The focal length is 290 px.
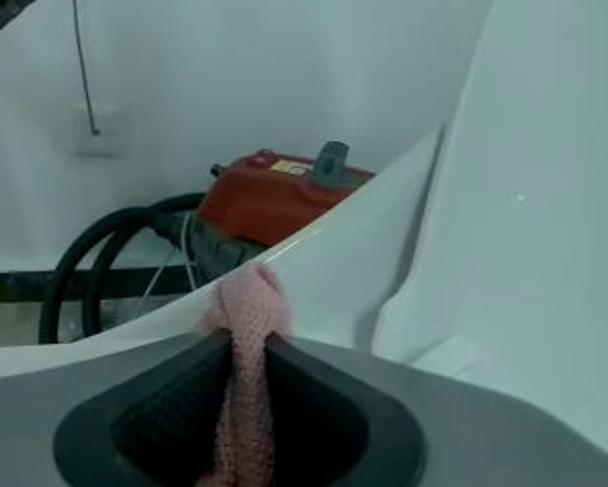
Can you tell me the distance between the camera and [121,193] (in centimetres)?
50.6

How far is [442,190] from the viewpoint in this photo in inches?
5.51

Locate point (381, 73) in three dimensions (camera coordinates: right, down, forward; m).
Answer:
(0.203, -0.404, 0.631)

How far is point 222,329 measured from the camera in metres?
0.10

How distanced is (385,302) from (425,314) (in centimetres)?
2.1

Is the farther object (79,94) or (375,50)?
(375,50)

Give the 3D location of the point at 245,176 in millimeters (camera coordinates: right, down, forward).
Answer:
(-73, -85, 355)

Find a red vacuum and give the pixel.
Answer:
[272,191]

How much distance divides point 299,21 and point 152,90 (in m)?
0.35

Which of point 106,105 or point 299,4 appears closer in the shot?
point 106,105

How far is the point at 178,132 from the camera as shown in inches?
20.03

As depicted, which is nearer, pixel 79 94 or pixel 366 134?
pixel 79 94

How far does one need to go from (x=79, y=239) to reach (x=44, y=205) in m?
0.11

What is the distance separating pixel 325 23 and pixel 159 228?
572 millimetres

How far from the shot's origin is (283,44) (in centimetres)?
52.3

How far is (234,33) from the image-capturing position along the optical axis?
0.46 m

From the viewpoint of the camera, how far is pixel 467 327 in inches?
5.24

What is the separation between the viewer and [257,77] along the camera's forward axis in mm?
533
